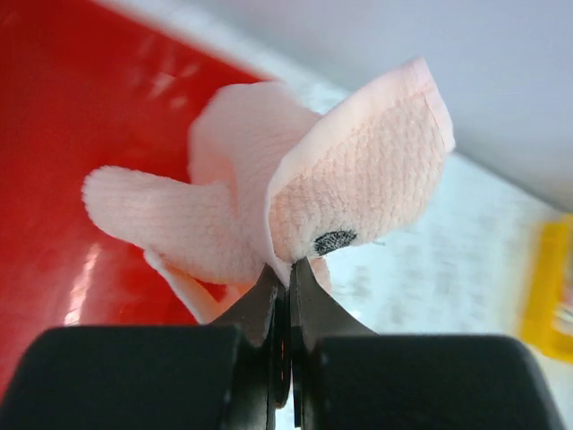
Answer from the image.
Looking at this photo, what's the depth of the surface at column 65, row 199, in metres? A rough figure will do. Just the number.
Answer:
0.35
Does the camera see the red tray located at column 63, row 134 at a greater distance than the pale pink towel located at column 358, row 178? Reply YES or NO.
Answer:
YES
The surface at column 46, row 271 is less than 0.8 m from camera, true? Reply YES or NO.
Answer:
YES
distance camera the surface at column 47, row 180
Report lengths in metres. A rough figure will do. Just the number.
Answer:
0.34
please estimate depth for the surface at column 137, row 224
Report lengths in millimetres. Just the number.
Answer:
170
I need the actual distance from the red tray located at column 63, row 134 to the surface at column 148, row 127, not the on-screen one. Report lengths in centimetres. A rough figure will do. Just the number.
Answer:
8
